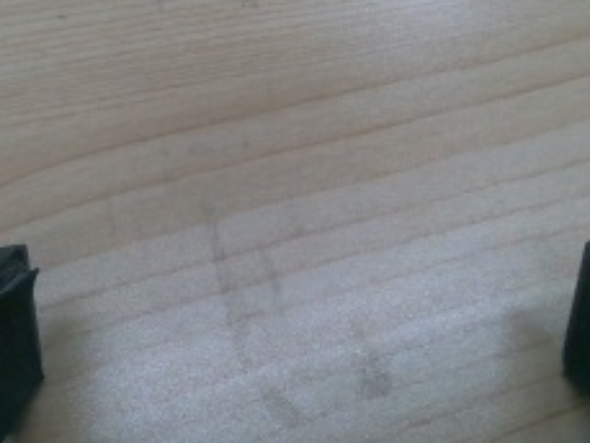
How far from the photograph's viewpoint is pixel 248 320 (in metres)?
0.107

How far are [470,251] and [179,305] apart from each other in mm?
60

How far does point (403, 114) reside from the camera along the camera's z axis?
0.428 ft

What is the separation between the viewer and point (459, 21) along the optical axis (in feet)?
0.473

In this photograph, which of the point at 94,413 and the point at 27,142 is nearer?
the point at 94,413

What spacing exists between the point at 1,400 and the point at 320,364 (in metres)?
0.055

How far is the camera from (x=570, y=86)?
0.137 meters

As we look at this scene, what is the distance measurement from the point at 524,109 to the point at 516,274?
0.041 meters

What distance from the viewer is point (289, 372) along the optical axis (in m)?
0.104

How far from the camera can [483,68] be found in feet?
0.453

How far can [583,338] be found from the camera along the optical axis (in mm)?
91

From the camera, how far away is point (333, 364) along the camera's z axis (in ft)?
0.345

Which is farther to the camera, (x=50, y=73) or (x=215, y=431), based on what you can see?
(x=50, y=73)

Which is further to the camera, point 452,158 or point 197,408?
point 452,158

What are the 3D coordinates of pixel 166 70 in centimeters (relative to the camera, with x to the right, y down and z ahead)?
(-3.1, -3.6, 13.1)

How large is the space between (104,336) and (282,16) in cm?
8.8

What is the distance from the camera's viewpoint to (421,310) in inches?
4.38

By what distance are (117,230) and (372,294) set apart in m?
0.053

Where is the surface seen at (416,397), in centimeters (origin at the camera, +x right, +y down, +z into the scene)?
(2.2, 3.2, 10.4)

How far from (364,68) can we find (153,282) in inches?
2.79

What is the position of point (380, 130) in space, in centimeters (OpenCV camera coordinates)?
(1.9, -2.0, 12.8)
